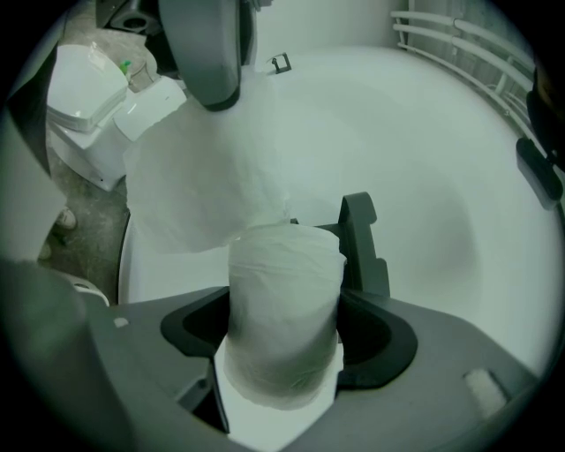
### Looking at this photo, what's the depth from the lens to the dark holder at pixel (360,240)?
Around 0.093 m.

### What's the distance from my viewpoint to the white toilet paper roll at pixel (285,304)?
The depth is 0.060 m.

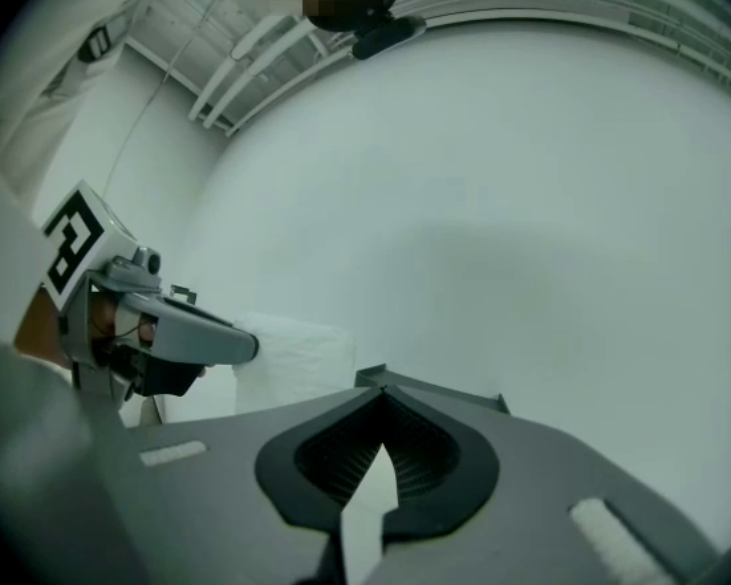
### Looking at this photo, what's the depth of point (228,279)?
Around 0.641 m.

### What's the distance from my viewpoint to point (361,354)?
The depth is 0.323 m.

